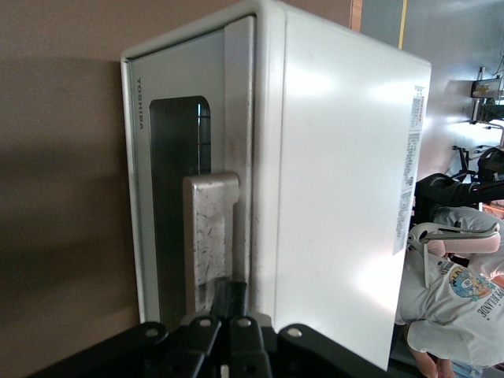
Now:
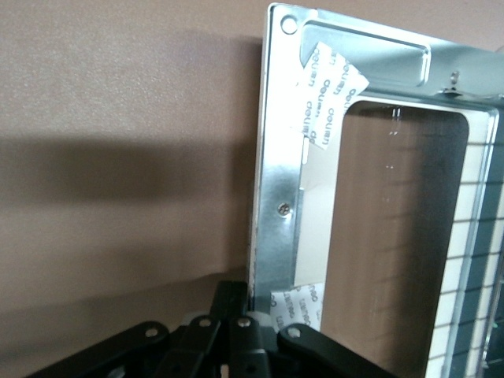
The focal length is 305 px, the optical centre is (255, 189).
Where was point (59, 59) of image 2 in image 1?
out of view
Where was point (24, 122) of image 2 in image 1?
out of view
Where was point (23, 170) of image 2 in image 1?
out of view
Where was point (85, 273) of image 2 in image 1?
out of view
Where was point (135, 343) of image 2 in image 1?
on the gripper
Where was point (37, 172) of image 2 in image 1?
out of view
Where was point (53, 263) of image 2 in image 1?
out of view
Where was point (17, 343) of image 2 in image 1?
out of view
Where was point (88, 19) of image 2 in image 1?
out of view
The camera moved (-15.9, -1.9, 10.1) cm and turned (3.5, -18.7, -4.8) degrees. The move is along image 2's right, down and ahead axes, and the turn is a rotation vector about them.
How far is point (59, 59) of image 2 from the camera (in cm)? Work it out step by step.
In image 1: out of view, so can't triangulate
Depth by eye ≈ 12.2 cm
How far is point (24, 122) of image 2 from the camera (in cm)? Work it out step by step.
In image 1: out of view, so can't triangulate
Depth by eye ≈ 12.1 cm
